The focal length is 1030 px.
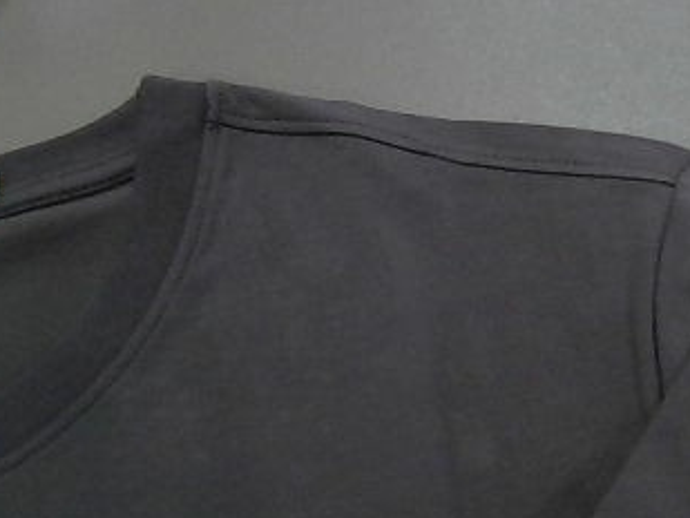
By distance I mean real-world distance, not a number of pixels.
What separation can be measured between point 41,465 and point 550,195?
0.142 metres

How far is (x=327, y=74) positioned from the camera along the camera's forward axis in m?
0.300

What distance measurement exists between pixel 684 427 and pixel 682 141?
0.081m

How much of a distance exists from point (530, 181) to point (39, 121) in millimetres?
144

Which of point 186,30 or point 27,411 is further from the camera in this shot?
point 186,30

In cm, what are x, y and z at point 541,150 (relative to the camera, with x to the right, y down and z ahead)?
(5.3, -2.9, 27.4)

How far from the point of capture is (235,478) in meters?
0.242

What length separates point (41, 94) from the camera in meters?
0.314

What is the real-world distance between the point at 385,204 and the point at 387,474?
0.243 feet

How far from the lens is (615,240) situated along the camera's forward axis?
25.6 centimetres

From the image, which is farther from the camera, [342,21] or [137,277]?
[342,21]

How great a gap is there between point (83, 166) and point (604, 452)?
0.536 feet

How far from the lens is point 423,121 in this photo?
286 millimetres

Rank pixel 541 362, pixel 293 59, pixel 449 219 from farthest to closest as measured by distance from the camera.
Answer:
pixel 293 59 → pixel 449 219 → pixel 541 362

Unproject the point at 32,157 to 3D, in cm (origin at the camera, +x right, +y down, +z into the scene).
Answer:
(-8.8, -2.9, 30.2)

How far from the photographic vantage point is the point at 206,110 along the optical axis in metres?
0.300

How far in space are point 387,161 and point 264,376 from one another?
0.224 feet

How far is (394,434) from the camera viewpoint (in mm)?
241

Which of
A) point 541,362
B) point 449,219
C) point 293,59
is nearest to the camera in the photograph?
point 541,362

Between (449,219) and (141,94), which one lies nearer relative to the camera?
(449,219)

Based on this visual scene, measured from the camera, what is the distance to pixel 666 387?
23.4cm

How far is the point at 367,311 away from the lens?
25.8 cm

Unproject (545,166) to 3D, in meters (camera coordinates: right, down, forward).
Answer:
(0.053, -0.025, 0.271)
